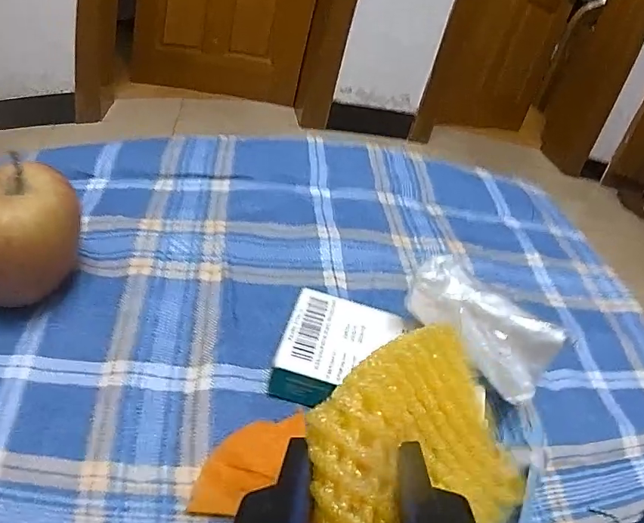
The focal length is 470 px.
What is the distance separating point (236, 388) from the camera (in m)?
0.18

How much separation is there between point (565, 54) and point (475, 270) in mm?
2978

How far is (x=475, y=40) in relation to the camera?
191.2 centimetres

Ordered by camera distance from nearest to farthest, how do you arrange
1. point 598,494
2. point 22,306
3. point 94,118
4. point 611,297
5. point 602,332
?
point 598,494
point 22,306
point 602,332
point 611,297
point 94,118

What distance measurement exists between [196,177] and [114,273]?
103mm

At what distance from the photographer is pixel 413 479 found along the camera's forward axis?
9.3 cm

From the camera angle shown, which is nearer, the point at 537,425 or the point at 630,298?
the point at 537,425

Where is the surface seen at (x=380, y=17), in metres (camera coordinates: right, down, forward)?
(0.193, -0.910, 1.539)

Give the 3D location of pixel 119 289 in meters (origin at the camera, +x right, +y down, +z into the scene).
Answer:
(-0.100, 0.011, 0.215)

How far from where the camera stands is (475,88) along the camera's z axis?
2103mm

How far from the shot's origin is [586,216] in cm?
178.4

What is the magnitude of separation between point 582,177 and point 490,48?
32.67 inches

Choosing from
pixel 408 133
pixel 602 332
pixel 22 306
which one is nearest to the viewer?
pixel 22 306

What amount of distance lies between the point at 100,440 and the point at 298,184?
0.21m

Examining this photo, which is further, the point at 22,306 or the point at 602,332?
the point at 602,332

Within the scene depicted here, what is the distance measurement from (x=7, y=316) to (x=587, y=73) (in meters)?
2.52

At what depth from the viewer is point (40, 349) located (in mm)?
178

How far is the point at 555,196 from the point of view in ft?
6.07

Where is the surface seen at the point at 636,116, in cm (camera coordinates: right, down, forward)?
(156.6, -82.0, 191.4)

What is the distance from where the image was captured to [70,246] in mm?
195

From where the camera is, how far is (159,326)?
0.20 meters

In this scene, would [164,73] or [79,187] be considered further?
[164,73]

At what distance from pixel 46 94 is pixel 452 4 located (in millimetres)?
1541
